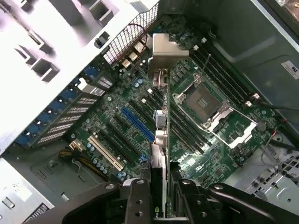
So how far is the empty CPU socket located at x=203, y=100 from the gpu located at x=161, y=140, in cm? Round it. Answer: Straight line: 22 centimeters.
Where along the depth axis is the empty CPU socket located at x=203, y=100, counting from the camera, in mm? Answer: About 352 millimeters from the camera.
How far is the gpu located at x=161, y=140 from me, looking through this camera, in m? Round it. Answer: The depth is 0.16 meters.
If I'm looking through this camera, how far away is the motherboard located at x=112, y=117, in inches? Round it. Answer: 14 inches from the camera.
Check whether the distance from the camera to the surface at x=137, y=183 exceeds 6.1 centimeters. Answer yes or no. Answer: yes
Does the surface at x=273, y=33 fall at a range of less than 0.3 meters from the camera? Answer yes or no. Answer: yes
